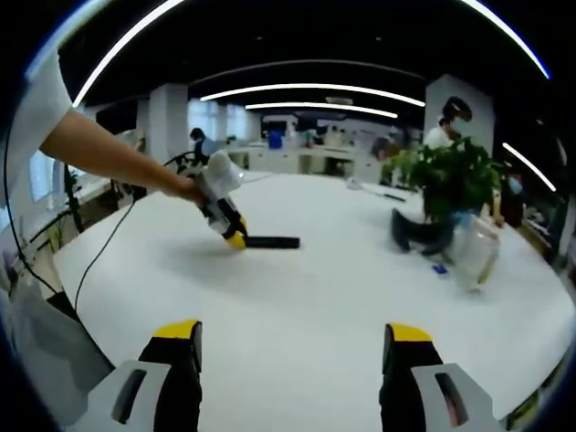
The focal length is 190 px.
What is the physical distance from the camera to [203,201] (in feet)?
1.058

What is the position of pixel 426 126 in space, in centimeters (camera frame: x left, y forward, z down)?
(-247.7, 255.6, -168.9)

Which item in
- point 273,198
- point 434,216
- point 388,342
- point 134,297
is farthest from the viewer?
point 273,198

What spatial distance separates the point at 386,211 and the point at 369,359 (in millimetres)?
585

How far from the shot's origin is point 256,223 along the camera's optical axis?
535 mm

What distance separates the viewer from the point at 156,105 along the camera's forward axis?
288.1cm

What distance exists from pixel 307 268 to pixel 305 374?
0.679ft

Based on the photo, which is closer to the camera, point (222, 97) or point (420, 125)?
point (420, 125)

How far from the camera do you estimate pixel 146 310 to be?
0.745 feet

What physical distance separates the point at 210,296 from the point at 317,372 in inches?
8.00

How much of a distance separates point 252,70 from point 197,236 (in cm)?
426.0

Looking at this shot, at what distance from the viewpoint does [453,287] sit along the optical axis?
279 mm

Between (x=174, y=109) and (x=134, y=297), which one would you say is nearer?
(x=134, y=297)

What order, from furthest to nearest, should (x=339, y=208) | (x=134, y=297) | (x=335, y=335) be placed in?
(x=339, y=208) → (x=134, y=297) → (x=335, y=335)

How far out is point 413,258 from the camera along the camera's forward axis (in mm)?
386

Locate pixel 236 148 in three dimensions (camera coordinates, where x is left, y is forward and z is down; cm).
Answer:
(90.6, 321.7, -121.4)

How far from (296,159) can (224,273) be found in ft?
8.361

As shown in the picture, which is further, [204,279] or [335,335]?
[204,279]

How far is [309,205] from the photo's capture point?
26.63 inches

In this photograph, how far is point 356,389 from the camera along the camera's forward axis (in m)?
0.143

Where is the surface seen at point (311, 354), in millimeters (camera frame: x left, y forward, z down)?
(-29, 195, 172)

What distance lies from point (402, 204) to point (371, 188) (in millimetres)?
222

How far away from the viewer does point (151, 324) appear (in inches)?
8.10
